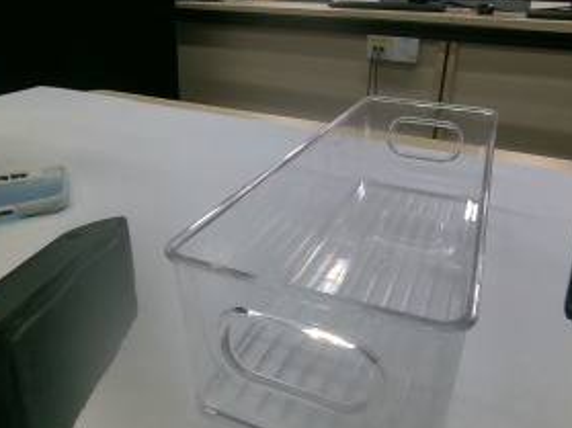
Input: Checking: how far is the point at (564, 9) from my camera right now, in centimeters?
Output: About 147.5 cm.
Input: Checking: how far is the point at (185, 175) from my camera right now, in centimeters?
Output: About 39.4 cm.
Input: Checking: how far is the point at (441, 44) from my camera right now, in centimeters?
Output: About 139.1 cm.
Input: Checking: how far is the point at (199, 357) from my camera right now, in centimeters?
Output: About 16.8 cm.
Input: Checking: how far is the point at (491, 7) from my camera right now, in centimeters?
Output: About 145.9 cm.
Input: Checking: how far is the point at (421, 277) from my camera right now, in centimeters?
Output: About 25.9 cm.
